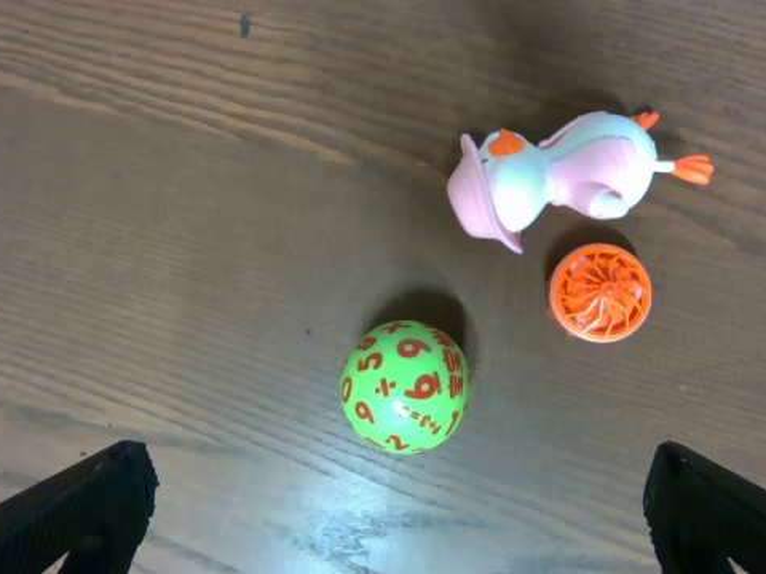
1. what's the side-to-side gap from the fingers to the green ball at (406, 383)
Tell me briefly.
Probably 0.8cm right.
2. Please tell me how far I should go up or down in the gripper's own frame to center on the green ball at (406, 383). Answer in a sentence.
Go 7.0cm down.
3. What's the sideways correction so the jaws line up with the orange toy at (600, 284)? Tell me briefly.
Estimate: 11.1cm right.
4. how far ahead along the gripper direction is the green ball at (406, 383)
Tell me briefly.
Looks like 12.1cm.
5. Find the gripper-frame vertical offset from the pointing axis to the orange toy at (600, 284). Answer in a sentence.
Go 4.5cm down.
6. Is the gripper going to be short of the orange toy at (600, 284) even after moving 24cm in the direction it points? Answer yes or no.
no
